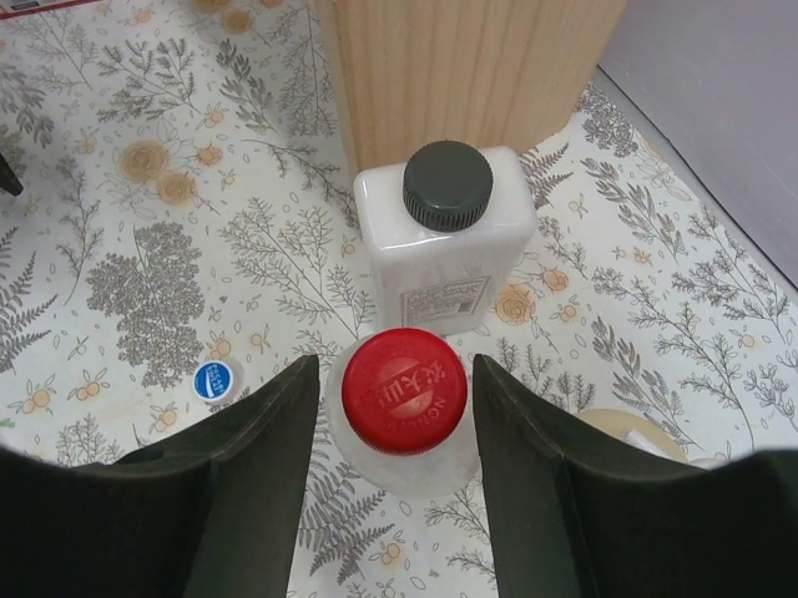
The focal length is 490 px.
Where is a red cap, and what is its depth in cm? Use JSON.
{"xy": [405, 386], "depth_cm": 11.8}
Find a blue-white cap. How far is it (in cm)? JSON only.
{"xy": [215, 379], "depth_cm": 33.3}
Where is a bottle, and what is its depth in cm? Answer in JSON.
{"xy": [447, 217], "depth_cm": 19.1}
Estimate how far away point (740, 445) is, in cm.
33.2
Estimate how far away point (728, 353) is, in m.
0.35
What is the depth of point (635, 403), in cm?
34.1
